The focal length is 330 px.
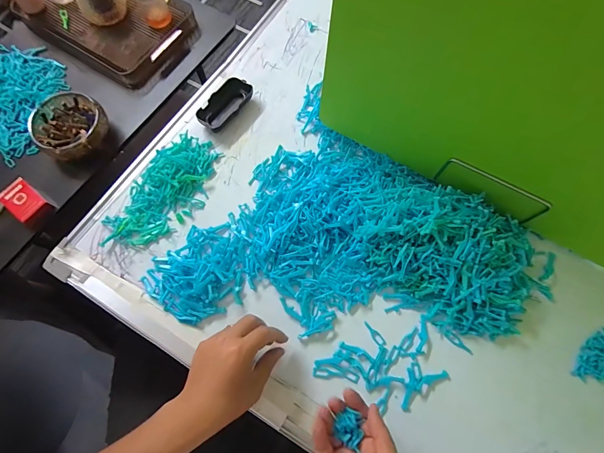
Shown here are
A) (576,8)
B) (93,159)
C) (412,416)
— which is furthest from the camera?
(93,159)

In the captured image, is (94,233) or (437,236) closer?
(437,236)

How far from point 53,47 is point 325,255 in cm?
82.6

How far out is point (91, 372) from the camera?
78.3 centimetres

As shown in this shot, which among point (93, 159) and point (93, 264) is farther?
point (93, 159)

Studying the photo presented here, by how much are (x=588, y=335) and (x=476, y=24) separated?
0.498 metres

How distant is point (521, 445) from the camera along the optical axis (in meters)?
0.430

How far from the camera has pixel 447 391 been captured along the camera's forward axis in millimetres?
447

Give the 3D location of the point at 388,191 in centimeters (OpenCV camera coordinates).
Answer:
(12.6, -5.0, 48.7)

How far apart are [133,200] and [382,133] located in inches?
17.34

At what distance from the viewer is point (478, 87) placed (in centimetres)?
56.2

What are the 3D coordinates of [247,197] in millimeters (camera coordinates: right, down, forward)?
(-88, -46, 535)

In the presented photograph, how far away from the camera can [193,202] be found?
0.530 m

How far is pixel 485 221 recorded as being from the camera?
46.1 centimetres

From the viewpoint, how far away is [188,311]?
46.3 cm

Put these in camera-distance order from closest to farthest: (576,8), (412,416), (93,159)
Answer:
(412,416)
(576,8)
(93,159)

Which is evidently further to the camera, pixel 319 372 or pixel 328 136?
pixel 328 136

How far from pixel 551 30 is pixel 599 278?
37.6 cm

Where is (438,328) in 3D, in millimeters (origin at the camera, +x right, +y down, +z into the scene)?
(193, 144, 474)

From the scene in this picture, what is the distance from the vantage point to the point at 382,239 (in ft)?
1.571

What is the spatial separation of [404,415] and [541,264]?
11.95 inches

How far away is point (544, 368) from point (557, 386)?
25 mm

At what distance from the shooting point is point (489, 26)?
0.538 m
